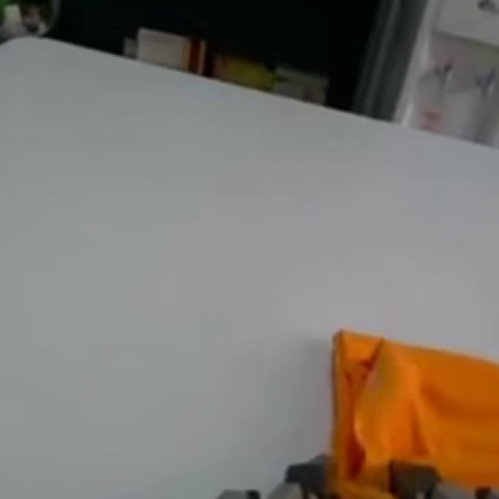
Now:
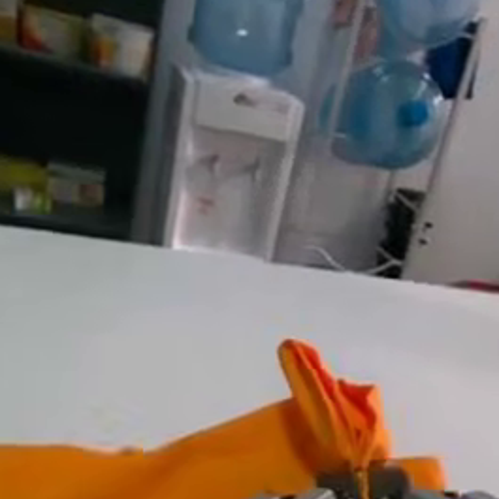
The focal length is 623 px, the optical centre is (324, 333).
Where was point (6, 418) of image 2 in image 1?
[416, 280]
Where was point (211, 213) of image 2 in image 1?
[434, 127]
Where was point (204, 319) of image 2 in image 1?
out of view
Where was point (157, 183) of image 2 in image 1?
[380, 93]
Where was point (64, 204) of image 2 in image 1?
hidden
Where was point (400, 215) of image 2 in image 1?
out of view
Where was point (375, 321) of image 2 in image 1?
out of view
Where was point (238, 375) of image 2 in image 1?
out of view
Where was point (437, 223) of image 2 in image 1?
out of view
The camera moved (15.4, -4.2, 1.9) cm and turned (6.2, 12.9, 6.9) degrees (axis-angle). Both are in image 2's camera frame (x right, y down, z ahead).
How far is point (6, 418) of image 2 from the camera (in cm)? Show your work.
Same point in image 1: (416, 280)
Lens distortion: small
With the camera's turn undone = (416, 280) rotated by (-6.2, -12.9, -6.9) degrees = (272, 346)
Shift in x = 272 - 6 = 266 px
Pixels from centre = 272 - 324 = -52 px
Depth = (focal length * move right - pixels from centre * move ahead) / shift = (623 * 15.4 - (-52) * 1.9) / 266 = (9594.2 - (-98.8)) / 266 = 9693 / 266 = 36.4 cm
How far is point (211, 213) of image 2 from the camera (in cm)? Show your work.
Same point in image 1: (434, 127)
Lens distortion: small
With the camera's turn undone = (434, 127) rotated by (-6.2, -12.9, -6.9) degrees = (271, 198)
Shift in x = 271 - 211 = 60 px
Pixels from centre = 271 - 324 = -53 px
Depth = (focal length * move right - pixels from centre * move ahead) / shift = (623 * 15.4 - (-53) * 1.9) / 60 = (9594.2 - (-100.7)) / 60 = 9694.9 / 60 = 161.6 cm
